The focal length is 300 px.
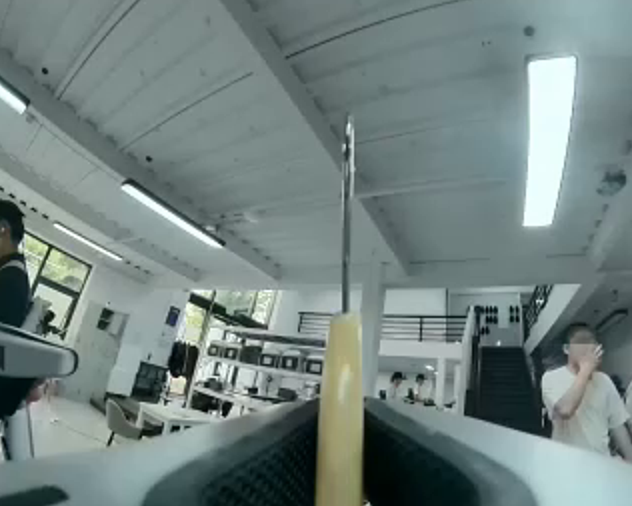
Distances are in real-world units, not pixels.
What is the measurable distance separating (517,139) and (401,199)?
39.51 inches

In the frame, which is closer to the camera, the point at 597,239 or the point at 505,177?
the point at 505,177

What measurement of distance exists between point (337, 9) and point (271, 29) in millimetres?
350

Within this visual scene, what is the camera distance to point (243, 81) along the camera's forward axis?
5.323 ft

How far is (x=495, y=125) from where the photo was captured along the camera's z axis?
1494 millimetres

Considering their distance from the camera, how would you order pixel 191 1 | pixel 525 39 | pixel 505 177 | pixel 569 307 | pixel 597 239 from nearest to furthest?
1. pixel 525 39
2. pixel 191 1
3. pixel 505 177
4. pixel 597 239
5. pixel 569 307

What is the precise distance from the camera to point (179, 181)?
2711 mm

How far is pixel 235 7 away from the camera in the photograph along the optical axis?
1.131m

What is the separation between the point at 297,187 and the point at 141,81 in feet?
4.564

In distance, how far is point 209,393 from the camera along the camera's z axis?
3.353 metres

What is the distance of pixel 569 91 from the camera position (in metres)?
0.841

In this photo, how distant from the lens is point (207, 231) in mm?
2868

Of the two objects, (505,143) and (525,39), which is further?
(505,143)

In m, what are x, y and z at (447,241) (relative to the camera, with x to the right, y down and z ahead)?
(1.275, -0.119, 2.758)

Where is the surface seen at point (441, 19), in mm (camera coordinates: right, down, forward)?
(536, -1056, 1074)

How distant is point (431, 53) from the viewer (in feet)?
4.055

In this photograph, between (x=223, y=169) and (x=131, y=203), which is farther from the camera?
(x=131, y=203)

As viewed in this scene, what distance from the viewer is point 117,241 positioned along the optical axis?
3.921 m

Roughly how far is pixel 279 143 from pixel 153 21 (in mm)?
1090

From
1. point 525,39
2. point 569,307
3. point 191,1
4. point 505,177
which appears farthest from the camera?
point 569,307

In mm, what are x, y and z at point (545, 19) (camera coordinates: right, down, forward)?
(974, -1041, 895)

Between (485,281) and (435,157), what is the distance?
1.676 meters

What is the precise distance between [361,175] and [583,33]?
1627 millimetres
